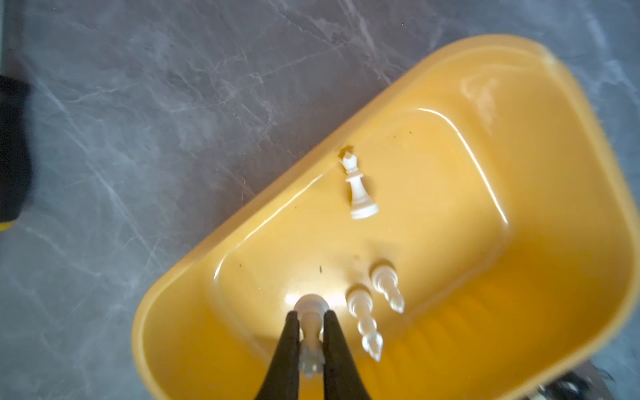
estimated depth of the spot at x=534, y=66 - 9.3 centimetres
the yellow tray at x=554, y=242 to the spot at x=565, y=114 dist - 8.1 centimetres
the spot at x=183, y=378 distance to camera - 13.2 centimetres
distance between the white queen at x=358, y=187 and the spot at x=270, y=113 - 7.7 centimetres
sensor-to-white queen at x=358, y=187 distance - 15.0 centimetres
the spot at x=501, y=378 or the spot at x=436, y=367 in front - the spot at x=501, y=378
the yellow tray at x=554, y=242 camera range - 13.7 centimetres
